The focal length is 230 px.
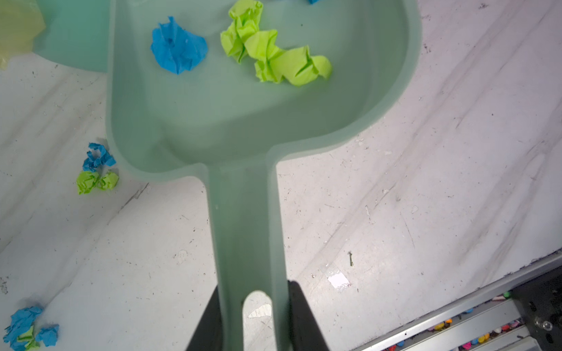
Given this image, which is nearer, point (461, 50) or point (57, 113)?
point (57, 113)

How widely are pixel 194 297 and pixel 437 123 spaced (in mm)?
377

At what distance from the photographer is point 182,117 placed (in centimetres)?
13.6

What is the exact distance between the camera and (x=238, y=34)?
13.4 centimetres

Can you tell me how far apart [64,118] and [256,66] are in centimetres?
33.0

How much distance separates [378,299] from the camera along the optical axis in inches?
11.85

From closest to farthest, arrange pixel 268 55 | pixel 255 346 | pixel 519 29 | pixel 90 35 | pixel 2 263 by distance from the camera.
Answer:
1. pixel 255 346
2. pixel 268 55
3. pixel 90 35
4. pixel 2 263
5. pixel 519 29

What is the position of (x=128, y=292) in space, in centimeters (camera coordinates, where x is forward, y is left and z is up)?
(28.3, 19.5, -14.0)

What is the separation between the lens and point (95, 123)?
0.963 ft

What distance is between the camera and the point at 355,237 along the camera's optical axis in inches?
12.00

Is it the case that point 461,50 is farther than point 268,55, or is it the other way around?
point 461,50

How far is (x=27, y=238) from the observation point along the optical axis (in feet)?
0.915

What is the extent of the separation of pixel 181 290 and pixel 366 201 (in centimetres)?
25.8

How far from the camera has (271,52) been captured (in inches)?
5.17

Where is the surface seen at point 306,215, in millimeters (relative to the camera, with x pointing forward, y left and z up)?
(303, -31, -47)

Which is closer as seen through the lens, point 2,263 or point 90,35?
point 90,35

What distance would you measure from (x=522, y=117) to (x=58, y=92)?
2.060 feet

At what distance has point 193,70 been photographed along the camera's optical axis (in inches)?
5.54

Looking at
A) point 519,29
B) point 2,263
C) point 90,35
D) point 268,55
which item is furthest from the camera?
point 519,29

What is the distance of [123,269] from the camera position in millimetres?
284

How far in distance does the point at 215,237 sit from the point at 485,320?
14.98 inches

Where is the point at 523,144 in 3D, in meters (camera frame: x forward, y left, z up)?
(0.326, -0.307, 0.038)

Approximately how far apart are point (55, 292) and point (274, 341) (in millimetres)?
370
